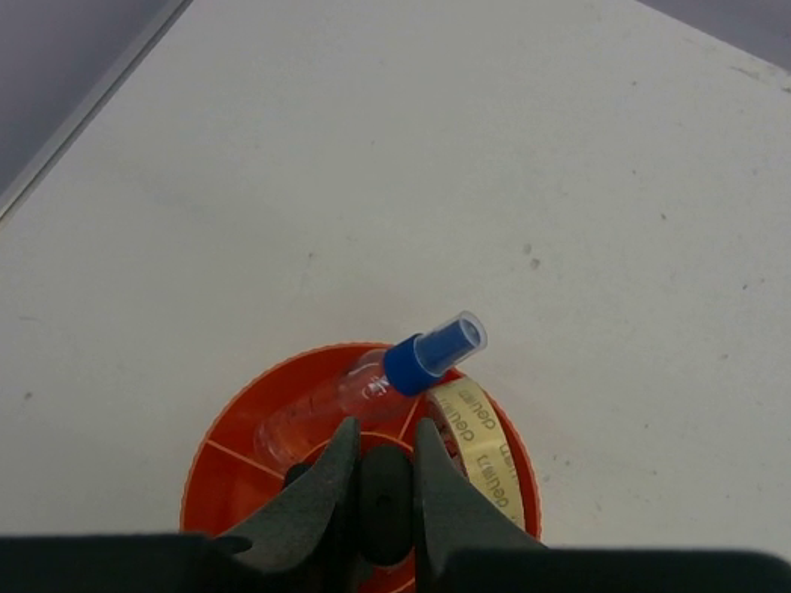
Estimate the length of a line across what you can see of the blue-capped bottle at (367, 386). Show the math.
Actual span ≈ 2.8 cm
Edge pixels: (356, 363), (384, 421)
Span in pixels = √((384 - 356)² + (421 - 363)²) = 64 px
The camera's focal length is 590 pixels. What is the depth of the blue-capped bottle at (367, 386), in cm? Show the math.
Depth = focal length · actual span / span in pixels = 590 · 2.8 / 64 = 25.8 cm
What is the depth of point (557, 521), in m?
0.34
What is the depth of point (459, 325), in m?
0.22
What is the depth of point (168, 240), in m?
0.37
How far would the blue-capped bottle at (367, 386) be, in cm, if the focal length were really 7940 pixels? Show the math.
Depth = focal length · actual span / span in pixels = 7940 · 2.8 / 64 = 347.4 cm
